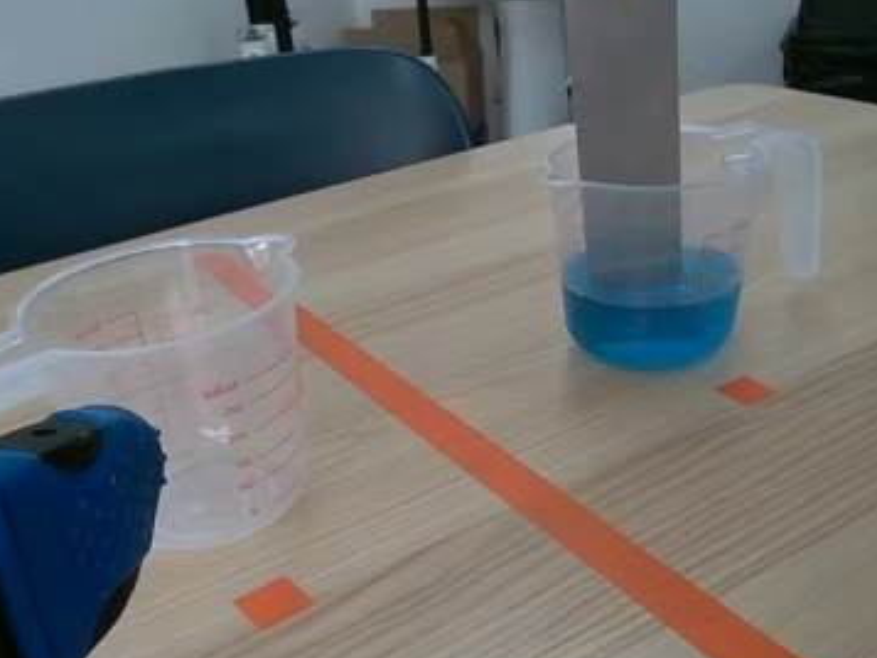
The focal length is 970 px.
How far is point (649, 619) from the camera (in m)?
0.295
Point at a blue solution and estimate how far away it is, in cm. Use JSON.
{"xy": [659, 315], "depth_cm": 40.4}
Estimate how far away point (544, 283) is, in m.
0.518
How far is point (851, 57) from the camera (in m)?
2.394
